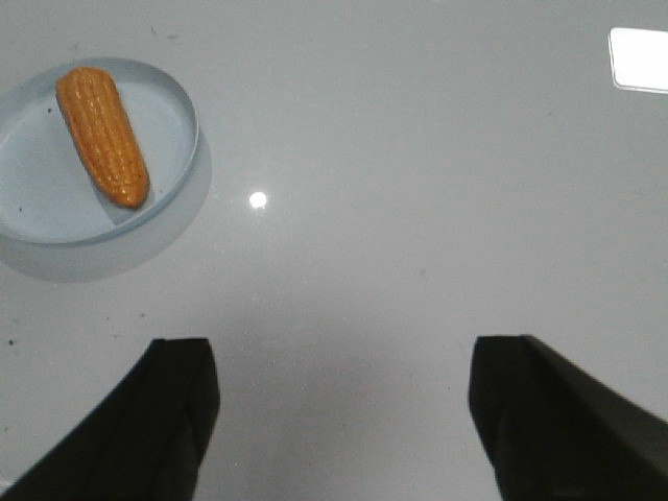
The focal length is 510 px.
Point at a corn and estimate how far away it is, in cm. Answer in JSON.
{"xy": [87, 93], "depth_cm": 40.2}
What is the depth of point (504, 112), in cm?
44.1
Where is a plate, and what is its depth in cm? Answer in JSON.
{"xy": [52, 204], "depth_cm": 40.5}
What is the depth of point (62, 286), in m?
0.374
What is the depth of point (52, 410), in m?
0.334
